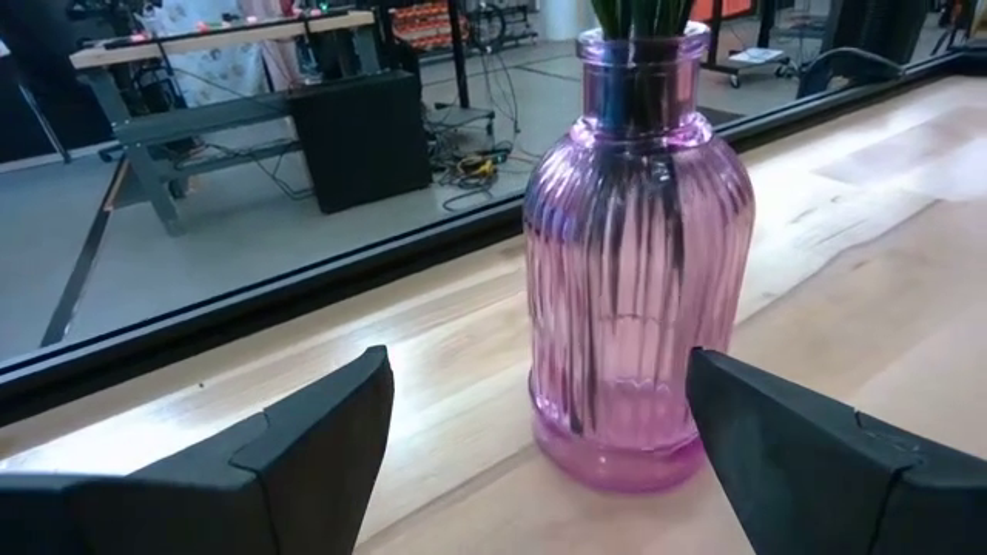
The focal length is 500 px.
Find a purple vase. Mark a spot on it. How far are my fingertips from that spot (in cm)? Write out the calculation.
Where the fingertips would meet: at (544, 369), depth: about 11.0 cm
Purple vase: at (640, 278), depth: about 13.1 cm
Ahead = object depth - fingertip depth = 13.1 - 11.0 = 2.1 cm
Right of the fingertips: about 2.7 cm
Down from the fingertips: about -2.0 cm
Straight-line distance = sqrt(ahead^2 + right^2 + down^2) = sqrt(2.1^2 + 2.7^2 + (-2.0)^2) = 4.0 cm
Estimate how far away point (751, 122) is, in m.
0.400
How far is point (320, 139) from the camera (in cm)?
230.0
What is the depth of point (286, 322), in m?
0.253
